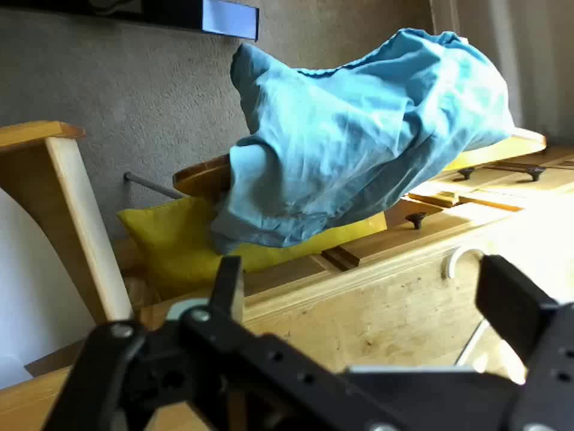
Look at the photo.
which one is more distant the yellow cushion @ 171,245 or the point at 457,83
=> the yellow cushion @ 171,245
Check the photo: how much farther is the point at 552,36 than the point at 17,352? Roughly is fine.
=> approximately 10 inches
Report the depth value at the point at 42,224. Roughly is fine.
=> approximately 22 inches
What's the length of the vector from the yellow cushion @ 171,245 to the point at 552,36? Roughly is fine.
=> approximately 31 inches
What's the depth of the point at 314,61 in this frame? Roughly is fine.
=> approximately 49 inches
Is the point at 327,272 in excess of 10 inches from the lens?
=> yes
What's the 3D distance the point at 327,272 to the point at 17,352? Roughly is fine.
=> approximately 16 inches
